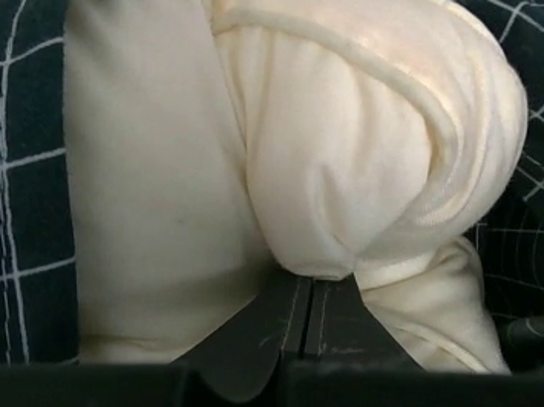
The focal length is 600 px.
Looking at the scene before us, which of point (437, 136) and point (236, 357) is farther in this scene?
point (437, 136)

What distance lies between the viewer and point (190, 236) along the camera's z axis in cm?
13.0

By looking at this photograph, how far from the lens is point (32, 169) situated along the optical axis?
4.72 inches

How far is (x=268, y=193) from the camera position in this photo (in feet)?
0.399

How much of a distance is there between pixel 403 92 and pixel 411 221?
0.027 m

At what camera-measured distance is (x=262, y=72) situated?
4.88 inches

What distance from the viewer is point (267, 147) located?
121 millimetres

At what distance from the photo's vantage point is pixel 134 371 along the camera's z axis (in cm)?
3.5

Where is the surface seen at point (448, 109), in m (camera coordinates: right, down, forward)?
(0.036, -0.019, 0.117)

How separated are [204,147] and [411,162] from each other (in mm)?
43

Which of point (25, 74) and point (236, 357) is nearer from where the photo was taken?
point (236, 357)

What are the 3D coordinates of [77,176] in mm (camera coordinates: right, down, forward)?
(-39, -6, 127)

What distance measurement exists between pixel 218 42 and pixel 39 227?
0.172ft

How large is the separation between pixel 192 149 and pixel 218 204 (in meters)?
0.013

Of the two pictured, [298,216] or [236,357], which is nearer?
[236,357]

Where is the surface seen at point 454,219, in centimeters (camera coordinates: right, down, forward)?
(4.0, 0.3, 12.6)

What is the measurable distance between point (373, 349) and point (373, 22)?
69mm

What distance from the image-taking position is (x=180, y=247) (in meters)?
0.131

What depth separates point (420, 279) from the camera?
0.146 meters

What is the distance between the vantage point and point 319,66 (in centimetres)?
12.0
